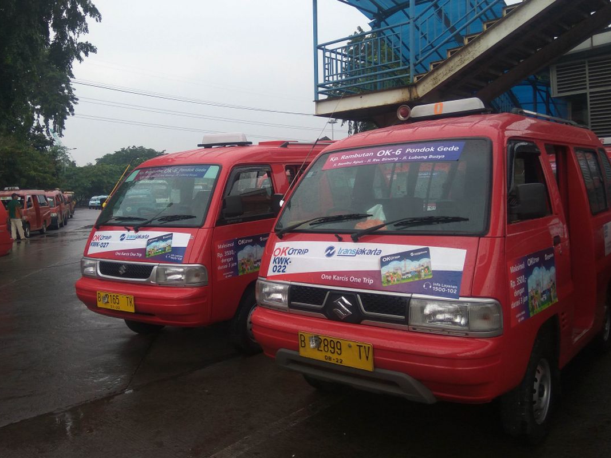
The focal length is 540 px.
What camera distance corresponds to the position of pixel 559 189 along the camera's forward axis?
4.43 m

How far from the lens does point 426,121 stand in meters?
4.26

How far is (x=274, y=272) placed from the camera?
3729mm

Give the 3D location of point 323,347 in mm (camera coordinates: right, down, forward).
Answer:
(110, 714, 3265)

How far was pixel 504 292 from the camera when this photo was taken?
9.70ft

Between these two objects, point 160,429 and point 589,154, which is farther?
point 589,154

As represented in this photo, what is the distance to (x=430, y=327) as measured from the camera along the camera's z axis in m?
2.98

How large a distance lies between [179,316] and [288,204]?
1.58 meters

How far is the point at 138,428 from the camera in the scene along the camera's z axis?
3.86m

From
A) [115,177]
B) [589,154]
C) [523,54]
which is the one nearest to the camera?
[589,154]

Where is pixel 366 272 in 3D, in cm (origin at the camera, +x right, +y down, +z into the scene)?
(36, 26, 326)

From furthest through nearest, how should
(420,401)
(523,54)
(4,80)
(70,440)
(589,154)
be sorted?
(4,80)
(523,54)
(589,154)
(70,440)
(420,401)

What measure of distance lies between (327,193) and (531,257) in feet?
4.78

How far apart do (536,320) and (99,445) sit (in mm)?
2923

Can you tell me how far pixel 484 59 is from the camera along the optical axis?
31.6 ft

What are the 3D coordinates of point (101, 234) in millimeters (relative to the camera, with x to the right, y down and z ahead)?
(-2112, 56, 5591)

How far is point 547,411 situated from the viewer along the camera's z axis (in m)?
3.55

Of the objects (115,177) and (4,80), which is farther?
(115,177)

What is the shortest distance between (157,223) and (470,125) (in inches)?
123

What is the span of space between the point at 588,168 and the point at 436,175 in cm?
199

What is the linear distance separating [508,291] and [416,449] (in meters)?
1.22

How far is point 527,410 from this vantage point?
3.26 meters

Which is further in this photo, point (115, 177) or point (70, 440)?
point (115, 177)
